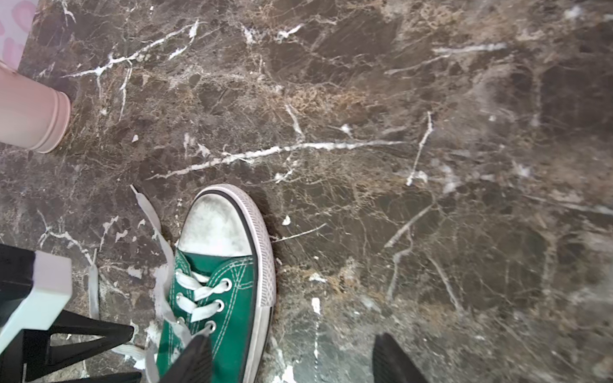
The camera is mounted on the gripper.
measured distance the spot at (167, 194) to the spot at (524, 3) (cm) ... 35
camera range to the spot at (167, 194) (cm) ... 31
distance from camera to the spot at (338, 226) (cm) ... 24
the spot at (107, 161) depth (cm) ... 36
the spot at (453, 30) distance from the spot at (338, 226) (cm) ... 17
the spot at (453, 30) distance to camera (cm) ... 23
